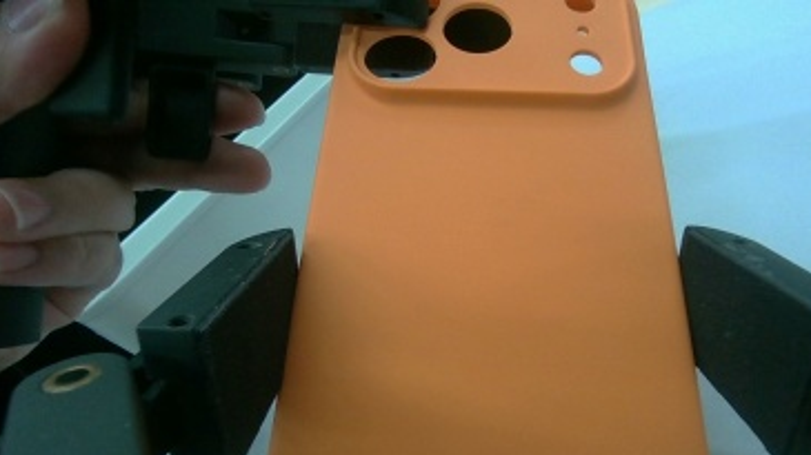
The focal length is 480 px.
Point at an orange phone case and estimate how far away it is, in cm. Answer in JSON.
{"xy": [489, 411], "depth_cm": 7.5}
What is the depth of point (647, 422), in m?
0.074
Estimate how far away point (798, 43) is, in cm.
21.7
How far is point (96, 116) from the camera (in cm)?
11.7
